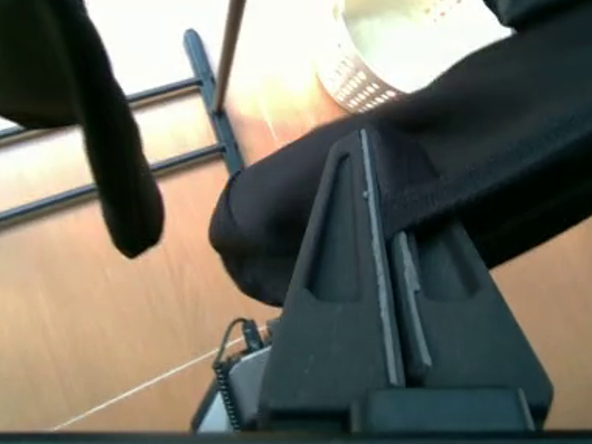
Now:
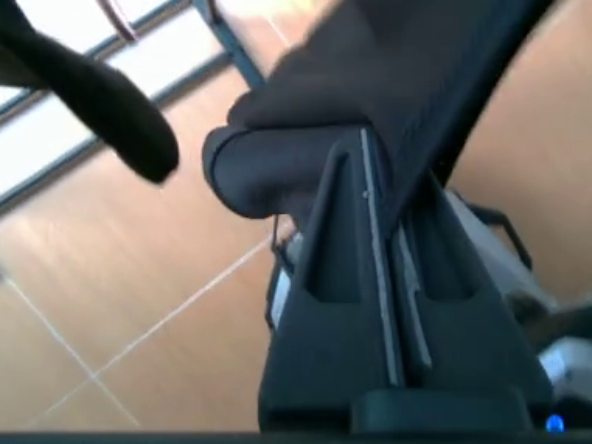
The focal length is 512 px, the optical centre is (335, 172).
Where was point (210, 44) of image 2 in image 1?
[204, 136]
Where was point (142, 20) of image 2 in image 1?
[142, 95]
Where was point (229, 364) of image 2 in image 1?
out of view
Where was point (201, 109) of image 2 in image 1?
[178, 198]
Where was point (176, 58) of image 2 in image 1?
[168, 140]
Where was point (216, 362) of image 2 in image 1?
out of view
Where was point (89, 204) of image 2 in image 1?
[23, 268]
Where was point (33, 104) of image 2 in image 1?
[2, 149]
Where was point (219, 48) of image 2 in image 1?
[213, 141]
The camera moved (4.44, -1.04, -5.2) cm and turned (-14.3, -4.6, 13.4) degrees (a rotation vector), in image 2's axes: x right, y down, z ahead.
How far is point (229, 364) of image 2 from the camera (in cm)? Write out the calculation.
Same point in image 1: out of view, so can't triangulate
Depth by eye ≈ 124.9 cm
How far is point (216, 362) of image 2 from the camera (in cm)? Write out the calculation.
Same point in image 1: out of view, so can't triangulate
Depth by eye ≈ 124.4 cm
